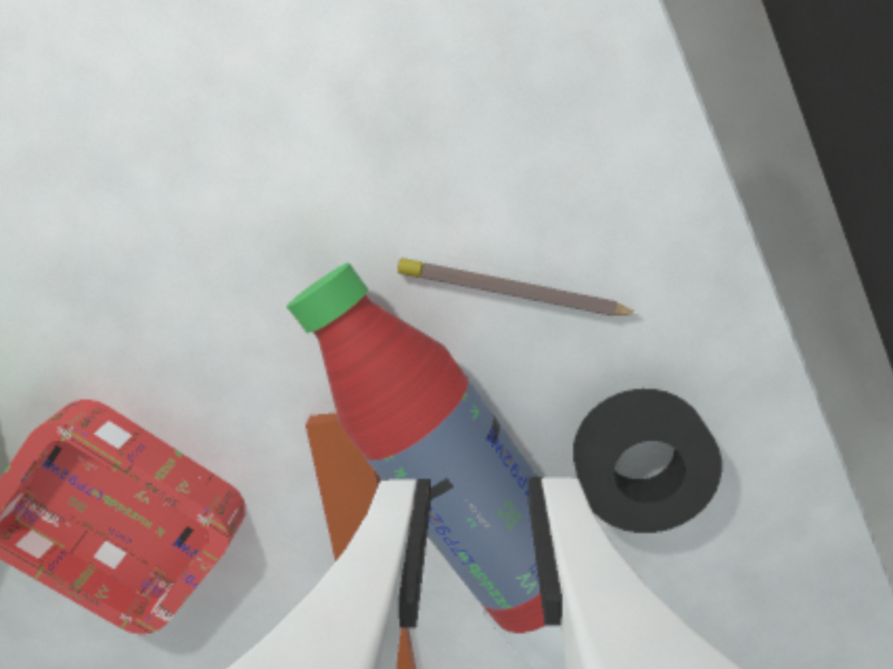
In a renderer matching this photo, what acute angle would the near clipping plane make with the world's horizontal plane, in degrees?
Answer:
22
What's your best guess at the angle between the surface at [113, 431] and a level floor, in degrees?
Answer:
90
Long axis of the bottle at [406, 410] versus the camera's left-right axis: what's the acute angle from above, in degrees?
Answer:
56
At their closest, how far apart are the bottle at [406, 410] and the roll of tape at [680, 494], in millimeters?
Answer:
11
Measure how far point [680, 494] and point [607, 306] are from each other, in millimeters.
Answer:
94
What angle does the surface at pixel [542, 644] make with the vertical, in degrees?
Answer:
90
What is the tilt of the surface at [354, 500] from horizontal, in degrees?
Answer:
0
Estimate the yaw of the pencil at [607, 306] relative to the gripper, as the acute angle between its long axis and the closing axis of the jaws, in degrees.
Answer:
12
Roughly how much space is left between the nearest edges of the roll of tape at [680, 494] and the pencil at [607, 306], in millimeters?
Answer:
38
